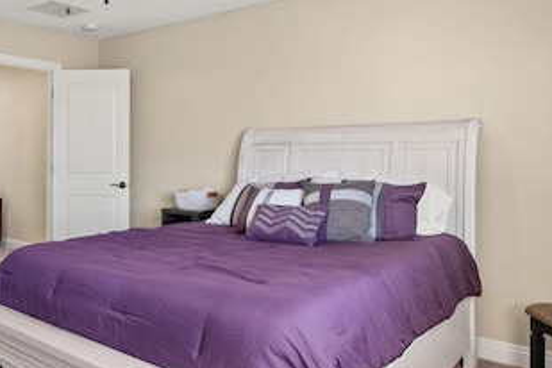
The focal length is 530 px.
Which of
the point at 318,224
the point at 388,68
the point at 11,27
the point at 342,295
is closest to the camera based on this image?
the point at 342,295

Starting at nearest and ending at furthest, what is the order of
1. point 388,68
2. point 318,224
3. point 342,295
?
1. point 342,295
2. point 318,224
3. point 388,68

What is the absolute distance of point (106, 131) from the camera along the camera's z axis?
4888mm

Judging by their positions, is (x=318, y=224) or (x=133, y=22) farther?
(x=133, y=22)

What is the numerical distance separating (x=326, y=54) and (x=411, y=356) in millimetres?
2358

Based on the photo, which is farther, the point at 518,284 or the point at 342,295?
the point at 518,284

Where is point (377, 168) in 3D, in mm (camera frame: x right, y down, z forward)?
(661, -115, 3775)

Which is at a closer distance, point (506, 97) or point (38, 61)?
point (506, 97)

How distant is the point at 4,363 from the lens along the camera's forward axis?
217 cm

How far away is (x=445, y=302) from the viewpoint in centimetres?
283

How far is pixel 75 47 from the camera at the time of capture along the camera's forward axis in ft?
17.0

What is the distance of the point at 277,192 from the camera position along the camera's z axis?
3.43 m

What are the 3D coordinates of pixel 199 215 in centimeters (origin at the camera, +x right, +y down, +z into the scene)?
(-66, 25, 441)

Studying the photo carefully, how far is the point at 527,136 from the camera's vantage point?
342cm

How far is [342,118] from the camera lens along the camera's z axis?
13.2 ft

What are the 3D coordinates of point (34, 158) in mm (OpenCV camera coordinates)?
(-2968, -317, 6091)

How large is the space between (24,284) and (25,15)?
119 inches

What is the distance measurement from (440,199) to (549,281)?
2.41 feet

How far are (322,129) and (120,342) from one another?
2.50 meters

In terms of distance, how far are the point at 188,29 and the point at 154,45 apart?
0.45 m

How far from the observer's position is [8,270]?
92.7 inches

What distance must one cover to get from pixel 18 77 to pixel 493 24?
5261 millimetres

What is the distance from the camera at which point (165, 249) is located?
2664 millimetres
